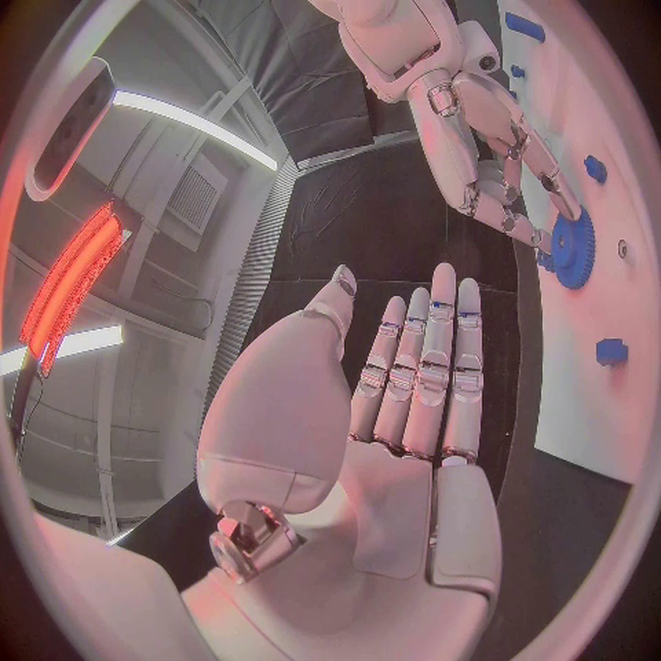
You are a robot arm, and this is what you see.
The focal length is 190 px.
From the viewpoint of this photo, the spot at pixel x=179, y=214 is 138.3 cm away.
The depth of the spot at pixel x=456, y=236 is 62.1 cm.
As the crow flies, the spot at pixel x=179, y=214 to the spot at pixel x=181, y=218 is 3.8 cm.
